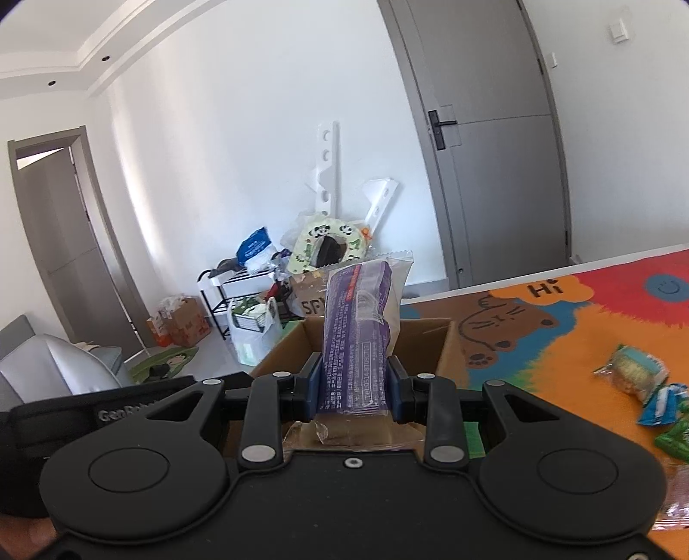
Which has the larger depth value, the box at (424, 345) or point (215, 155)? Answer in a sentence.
That would be point (215, 155).

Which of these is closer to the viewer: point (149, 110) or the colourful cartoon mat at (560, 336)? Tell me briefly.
the colourful cartoon mat at (560, 336)

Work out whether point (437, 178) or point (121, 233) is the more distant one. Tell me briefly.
Point (121, 233).

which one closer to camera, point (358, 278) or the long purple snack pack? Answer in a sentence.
It's the long purple snack pack.

